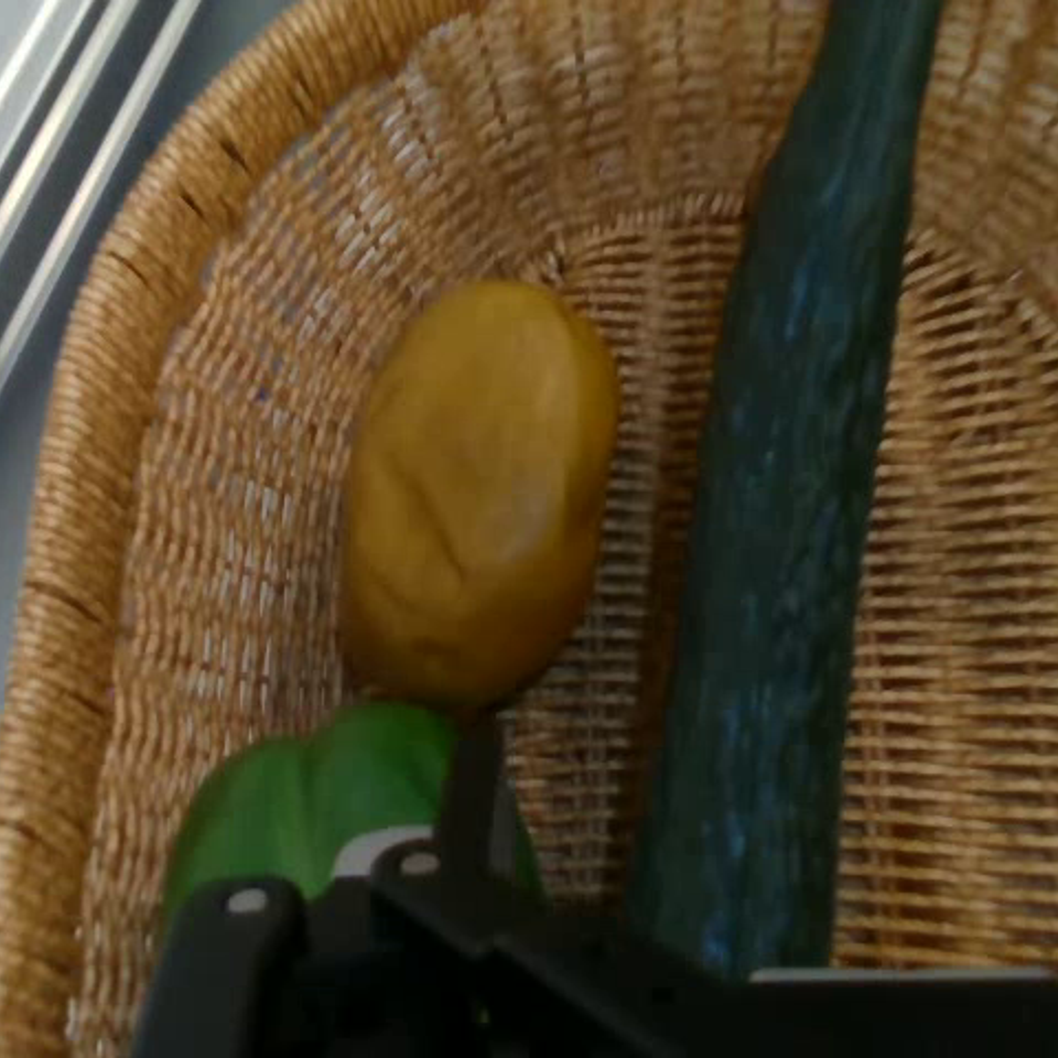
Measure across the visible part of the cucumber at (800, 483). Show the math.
Physical size ≈ 3.2 cm
Edge pixels: (699, 472), (872, 492)
Apparent size = √((872 - 699)² + (492 - 472)²) = 174 px
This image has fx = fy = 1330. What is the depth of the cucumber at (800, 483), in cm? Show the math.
Distance = focal length · physical size / apparent size = 1330 · 3.2 / 174 = 24.5 cm
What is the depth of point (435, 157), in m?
0.32
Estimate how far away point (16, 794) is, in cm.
23.6
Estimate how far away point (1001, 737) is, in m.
0.27
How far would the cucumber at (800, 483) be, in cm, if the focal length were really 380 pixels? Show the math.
Distance = focal length · physical size / apparent size = 380 · 3.2 / 174 = 7.0 cm
